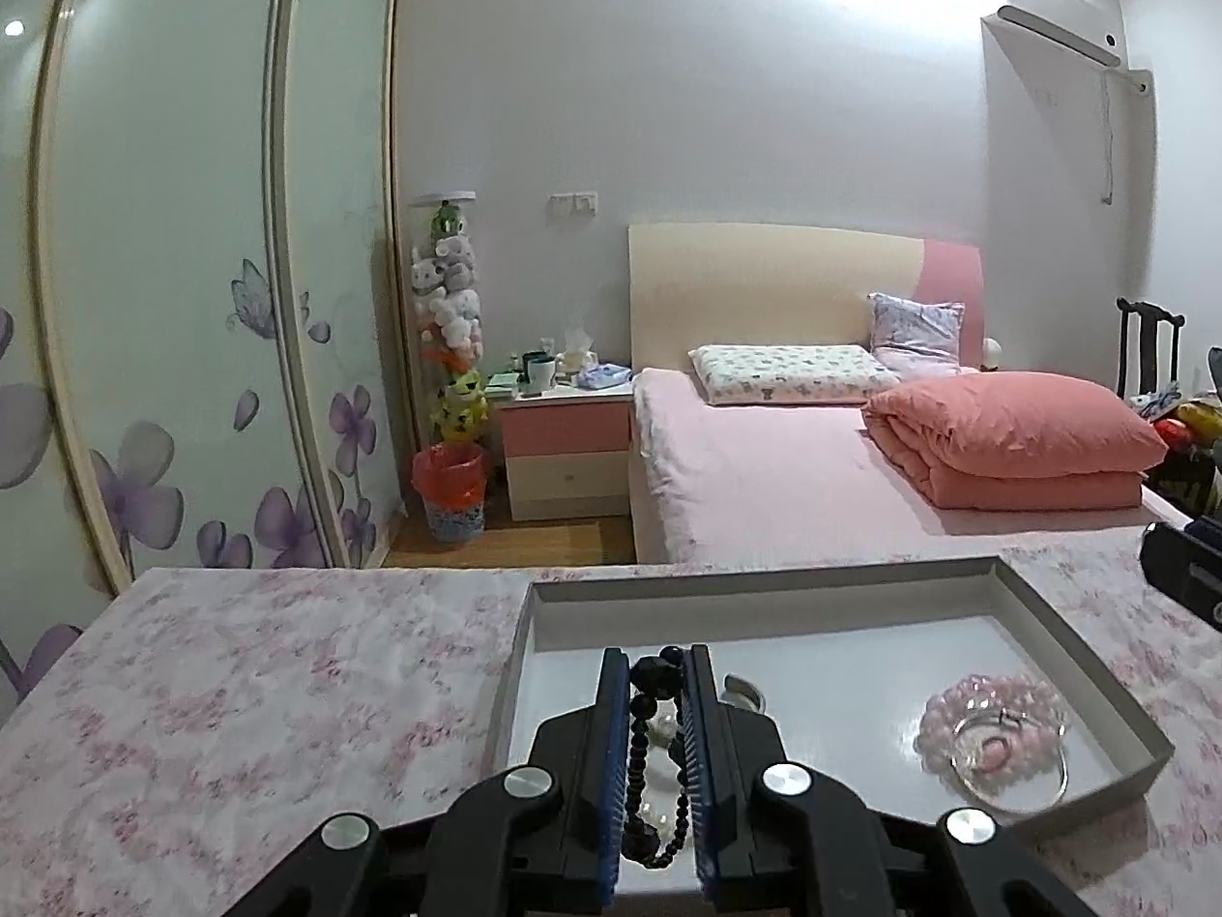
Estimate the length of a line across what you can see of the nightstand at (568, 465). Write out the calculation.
Real span ≈ 46.0 cm
Edge pixels: (562, 387), (572, 517)
Span in pixels = √((572 - 562)² + (517 - 387)²) = 130 px
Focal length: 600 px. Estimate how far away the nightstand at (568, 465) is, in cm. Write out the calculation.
Depth = focal length × real span / span in pixels = 600 × 46.0 / 130 = 212.3 cm
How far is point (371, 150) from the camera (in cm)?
161.0
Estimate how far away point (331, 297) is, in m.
1.47
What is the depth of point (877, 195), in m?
2.01
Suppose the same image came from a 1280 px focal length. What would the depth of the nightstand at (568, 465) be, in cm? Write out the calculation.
Depth = focal length × real span / span in pixels = 1280 × 46.0 / 130 = 452.9 cm
